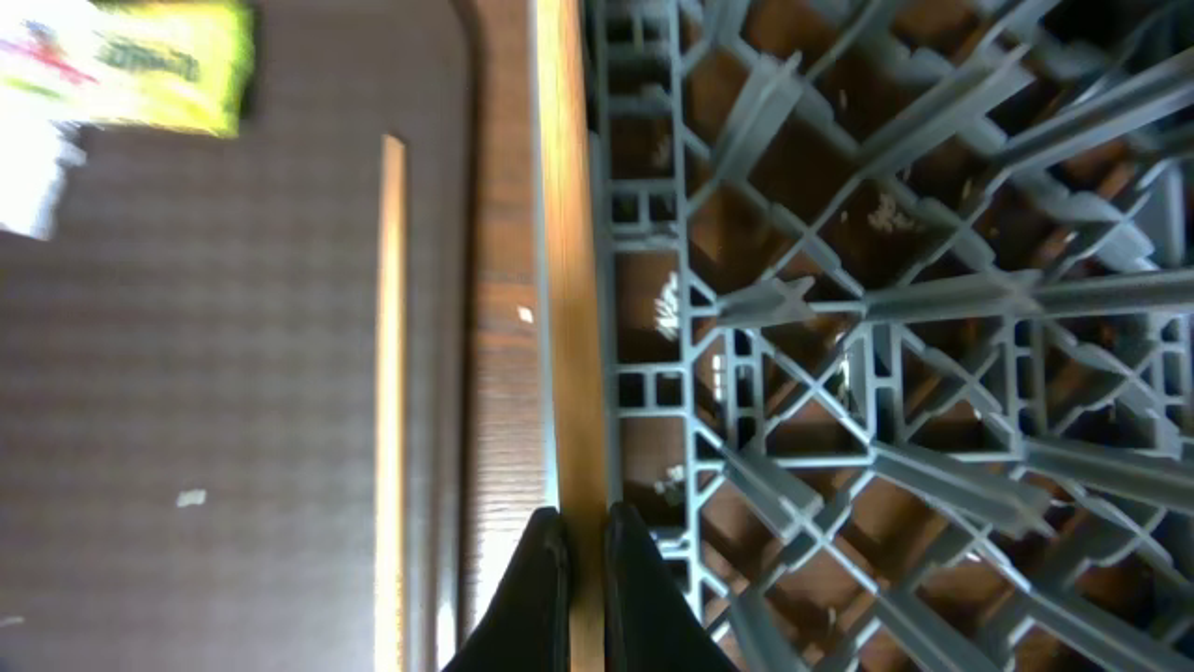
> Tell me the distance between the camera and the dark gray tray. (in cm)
approximately 24.0 cm
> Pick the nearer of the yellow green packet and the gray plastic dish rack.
the gray plastic dish rack
